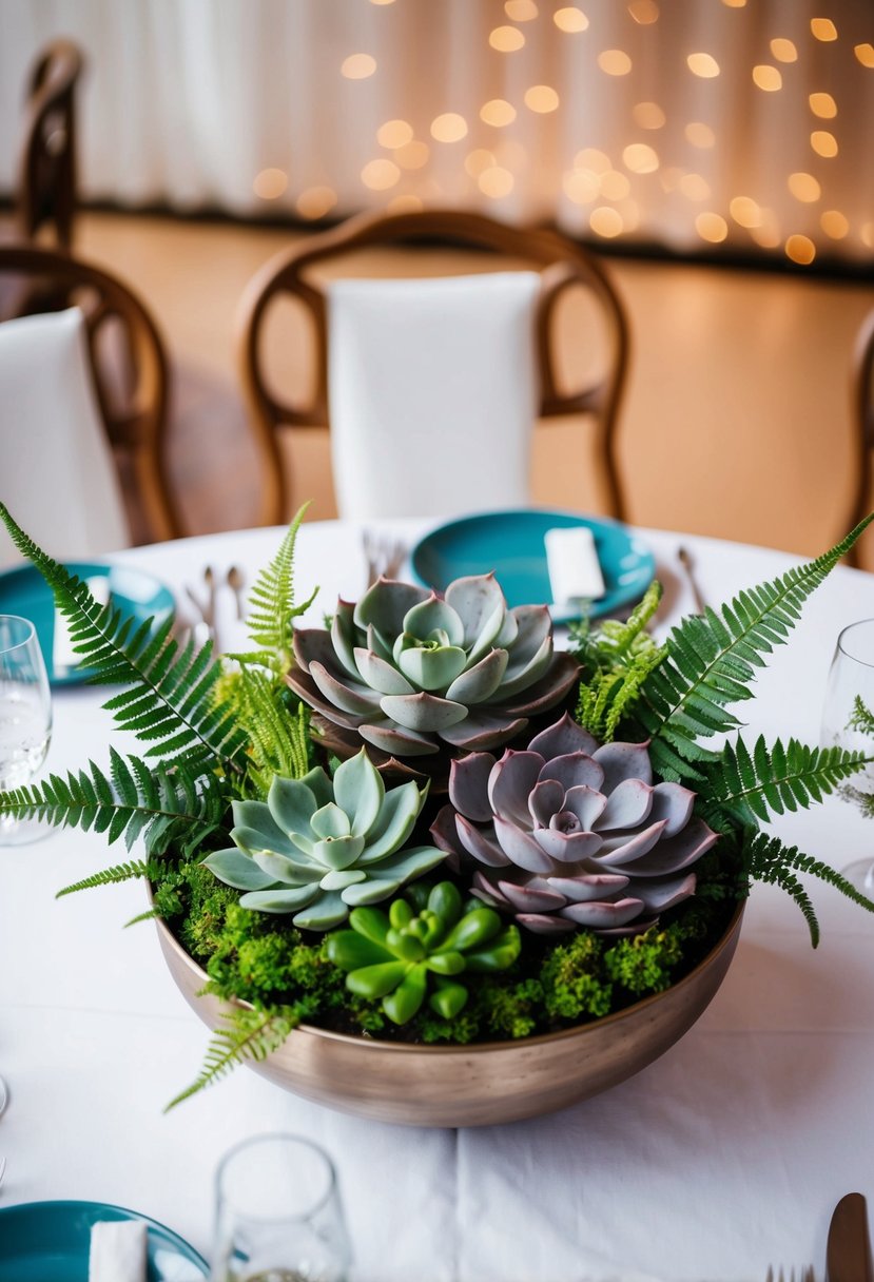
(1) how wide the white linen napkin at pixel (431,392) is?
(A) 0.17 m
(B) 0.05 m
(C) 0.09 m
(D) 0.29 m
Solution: D
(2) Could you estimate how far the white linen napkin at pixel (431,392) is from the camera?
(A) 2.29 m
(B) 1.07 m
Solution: A
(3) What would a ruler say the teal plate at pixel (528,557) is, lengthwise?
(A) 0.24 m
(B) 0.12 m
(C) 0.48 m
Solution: A
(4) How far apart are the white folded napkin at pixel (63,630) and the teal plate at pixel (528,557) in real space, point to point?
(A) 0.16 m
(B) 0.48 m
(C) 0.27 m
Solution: B
